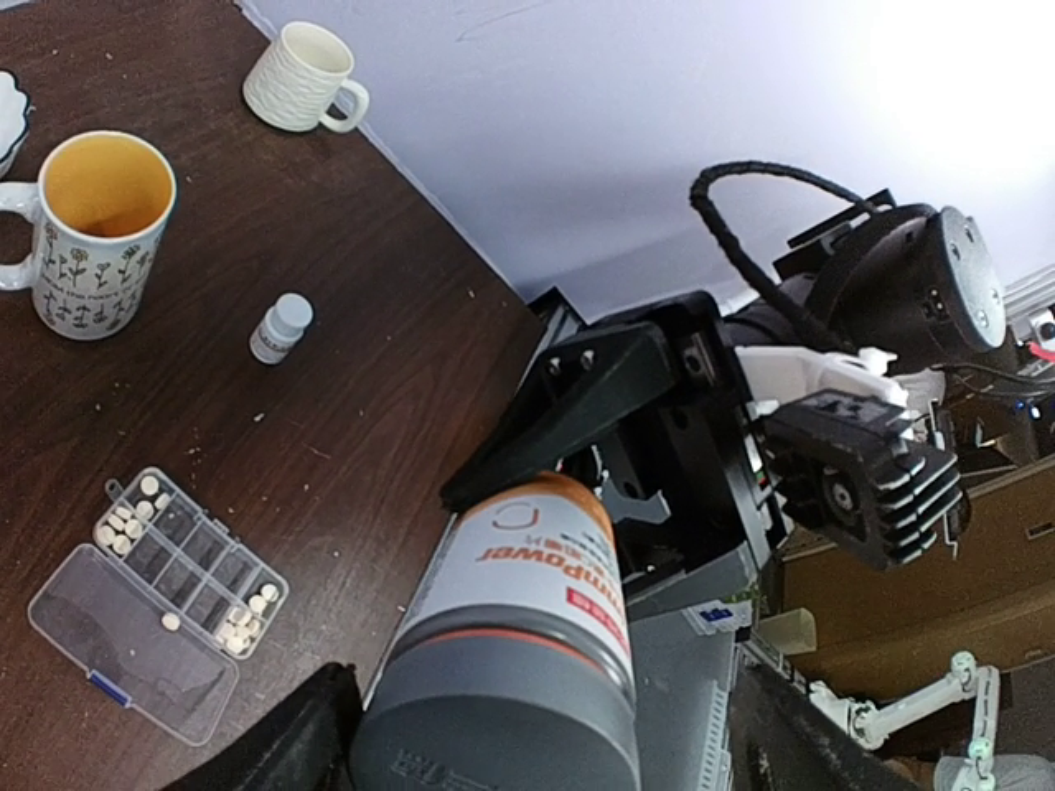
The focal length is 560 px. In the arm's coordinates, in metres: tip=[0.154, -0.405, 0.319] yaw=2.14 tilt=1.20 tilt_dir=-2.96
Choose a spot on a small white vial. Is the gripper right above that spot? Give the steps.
Small white vial: at (290, 313)
Going straight down, the gripper lands at: (548, 699)
Gap right in the image ≈ -0.028 m
Gap up in the image ≈ 0.260 m
Image right, in the arm's axes = (cos(yaw), sin(yaw)) = (cos(2.14), sin(2.14)) = (-0.539, 0.842)
Image up, in the arm's axes = (-sin(yaw), cos(yaw)) = (-0.842, -0.539)
Move = gap right · image right + gap up · image up = -0.028 · (-0.539, 0.842) + 0.260 · (-0.842, -0.539) = (-0.204, -0.164) m
Target = tip + move = (0.154, -0.405) + (-0.204, -0.164) = (-0.050, -0.569) m
Length of the move = √((-0.204)² + (-0.164)²) = 0.262 m
Lined up (within 0.02 m)? 0.262 ≥ 0.02, so no
